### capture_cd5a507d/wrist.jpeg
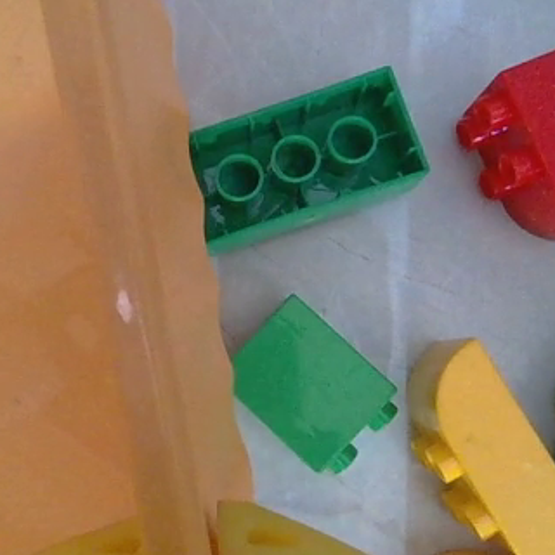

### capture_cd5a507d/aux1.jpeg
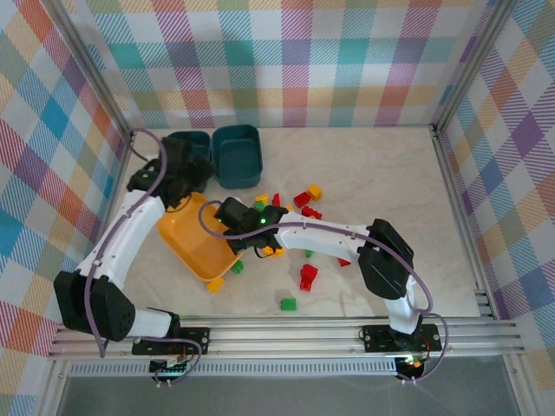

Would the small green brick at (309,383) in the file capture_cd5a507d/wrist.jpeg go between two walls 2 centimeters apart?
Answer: no
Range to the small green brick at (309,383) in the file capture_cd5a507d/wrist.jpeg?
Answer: 18.3 centimeters
